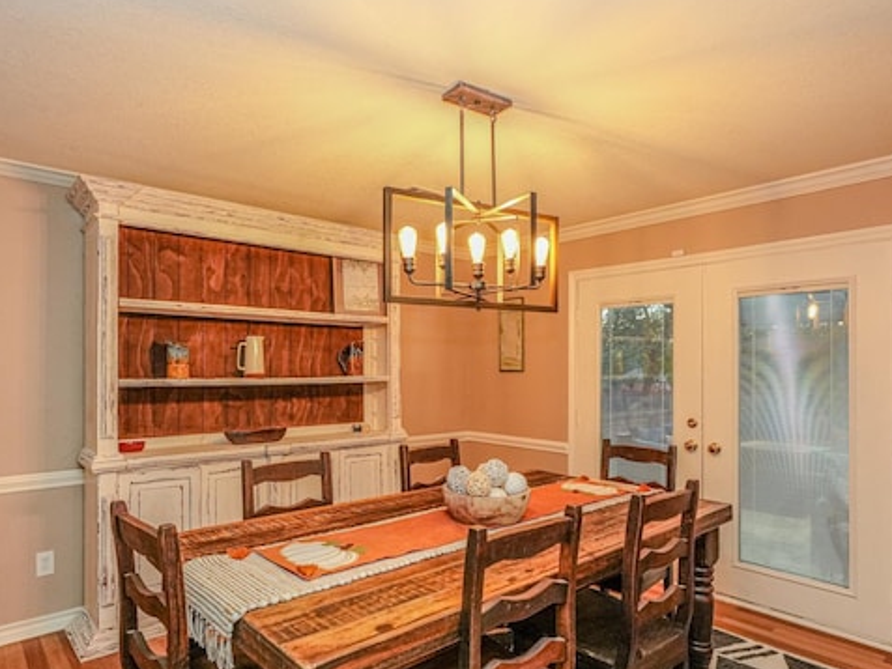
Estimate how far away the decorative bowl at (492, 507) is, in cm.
221.3
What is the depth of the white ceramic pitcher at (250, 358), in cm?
355.1
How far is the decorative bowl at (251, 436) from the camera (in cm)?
346.5
